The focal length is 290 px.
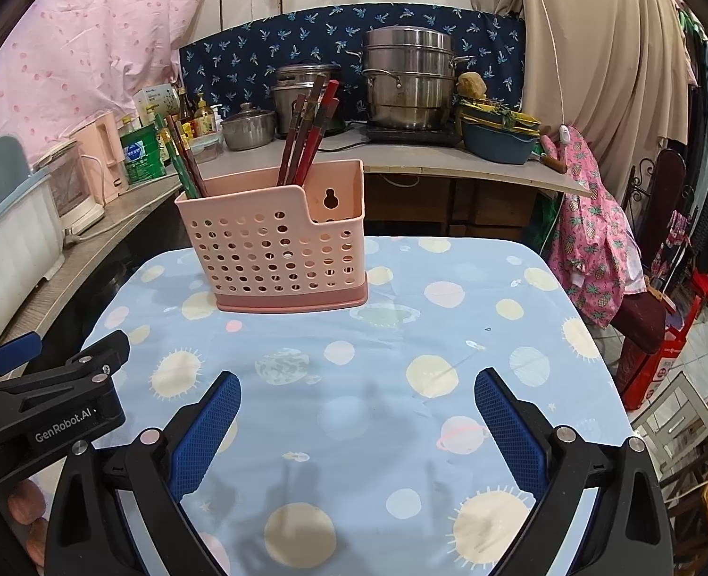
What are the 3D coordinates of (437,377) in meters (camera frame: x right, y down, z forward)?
(0.075, 0.080, 0.247)

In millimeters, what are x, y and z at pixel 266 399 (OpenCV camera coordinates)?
(-77, 98, 238)

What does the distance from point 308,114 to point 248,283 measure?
187mm

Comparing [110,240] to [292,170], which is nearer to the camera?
[292,170]

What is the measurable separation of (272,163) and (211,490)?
0.697m

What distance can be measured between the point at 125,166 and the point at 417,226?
0.915 metres

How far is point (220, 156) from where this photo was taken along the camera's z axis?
2.631 feet

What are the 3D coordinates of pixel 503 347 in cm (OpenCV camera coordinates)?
(15.2, 6.0, 26.6)

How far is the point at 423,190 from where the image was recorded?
29.15 inches

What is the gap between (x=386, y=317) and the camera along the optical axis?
0.309 metres

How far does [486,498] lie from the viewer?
0.158m

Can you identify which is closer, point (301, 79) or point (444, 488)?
point (444, 488)

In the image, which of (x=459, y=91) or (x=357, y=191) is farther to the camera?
(x=459, y=91)

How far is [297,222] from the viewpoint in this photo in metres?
0.254

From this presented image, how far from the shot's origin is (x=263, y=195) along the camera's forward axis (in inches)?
9.22

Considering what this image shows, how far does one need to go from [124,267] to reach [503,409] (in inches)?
30.21

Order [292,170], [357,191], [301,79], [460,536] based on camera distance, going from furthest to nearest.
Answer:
[301,79]
[357,191]
[292,170]
[460,536]

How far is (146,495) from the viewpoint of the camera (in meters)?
0.039

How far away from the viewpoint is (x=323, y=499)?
17.1 centimetres

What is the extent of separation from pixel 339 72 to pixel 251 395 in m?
0.992

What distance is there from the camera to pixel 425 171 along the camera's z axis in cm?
61.1

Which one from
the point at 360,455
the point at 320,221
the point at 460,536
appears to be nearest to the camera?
the point at 460,536

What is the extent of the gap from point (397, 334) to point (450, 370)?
66mm
